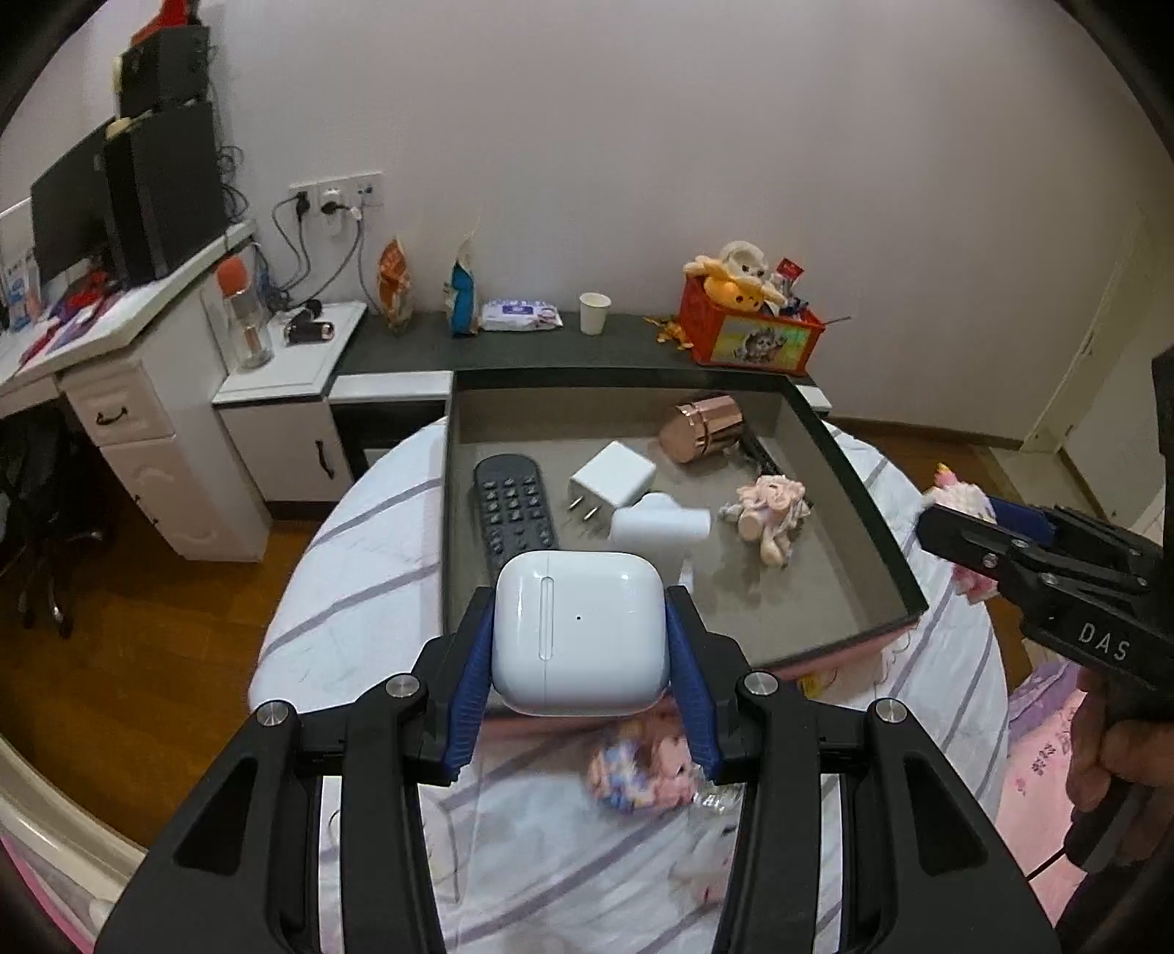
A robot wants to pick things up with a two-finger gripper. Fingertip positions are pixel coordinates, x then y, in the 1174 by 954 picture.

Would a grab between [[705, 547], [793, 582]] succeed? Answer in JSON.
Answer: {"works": false, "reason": "misses"}

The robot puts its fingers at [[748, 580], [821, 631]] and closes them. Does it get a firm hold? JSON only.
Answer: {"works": false, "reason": "misses"}

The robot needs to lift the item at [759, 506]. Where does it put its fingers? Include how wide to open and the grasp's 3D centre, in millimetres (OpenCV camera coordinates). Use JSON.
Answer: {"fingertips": [[720, 500], [800, 534]], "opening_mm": 60, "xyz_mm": [121, 22, 279]}

